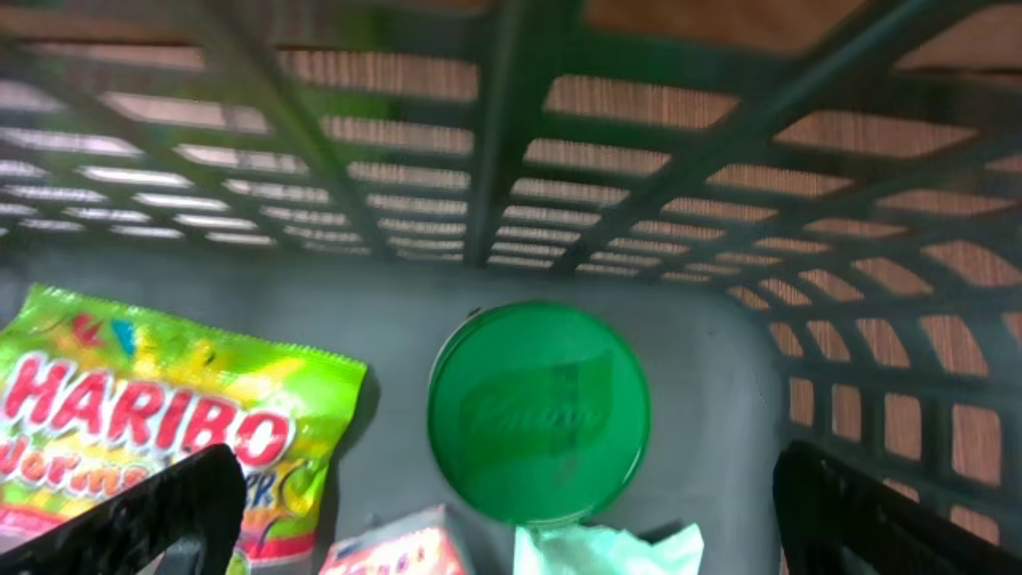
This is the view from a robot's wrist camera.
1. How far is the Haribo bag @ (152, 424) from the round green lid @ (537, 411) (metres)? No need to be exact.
0.15 metres
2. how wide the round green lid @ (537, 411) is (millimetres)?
64 millimetres
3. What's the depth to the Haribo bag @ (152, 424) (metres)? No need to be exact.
0.19 metres
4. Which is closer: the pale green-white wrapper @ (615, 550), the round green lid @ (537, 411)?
the round green lid
